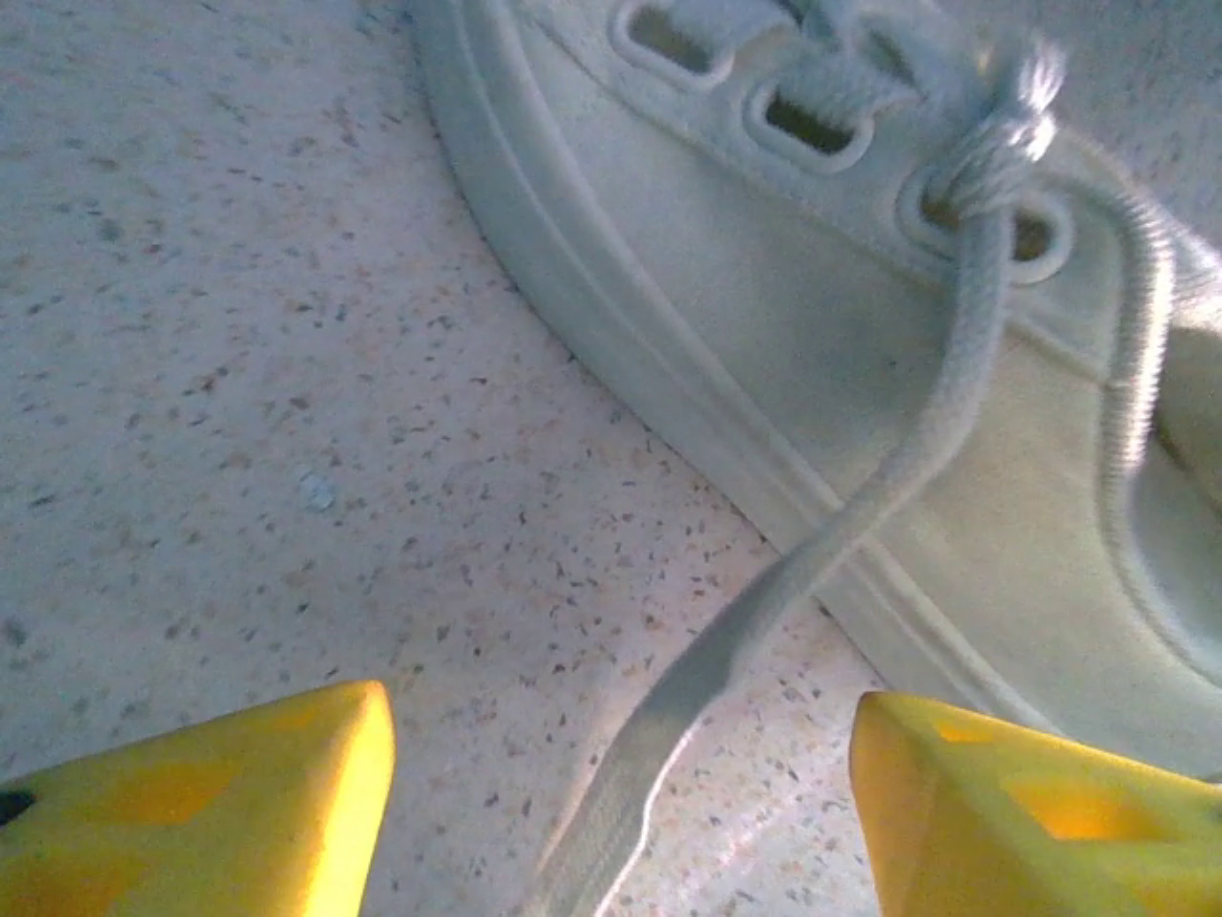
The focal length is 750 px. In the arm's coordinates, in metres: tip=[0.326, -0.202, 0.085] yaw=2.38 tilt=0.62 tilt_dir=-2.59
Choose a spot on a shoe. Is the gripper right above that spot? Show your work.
Shoe: at (816, 230)
Spot straight below the gripper: (562, 652)
Offset right in the image ≈ 0.031 m
Offset up in the image ≈ 0.071 m
Image right, in the arm's axes = (cos(yaw), sin(yaw)) = (cos(2.38), sin(2.38)) = (-0.724, 0.690)
Image up, in the arm's axes = (-sin(yaw), cos(yaw)) = (-0.690, -0.724)
Move = offset right * image right + offset up * image up = 0.031 * (-0.724, 0.690) + 0.071 * (-0.690, -0.724) = (-0.071, -0.030) m
New position = tip + move = (0.326, -0.202) + (-0.071, -0.030) = (0.255, -0.232) m
Length of the move = sqrt((-0.071)^2 + (-0.030)^2) = 0.077 m
Lined up (within 0.02 m)? 0.077 >= 0.02, so no
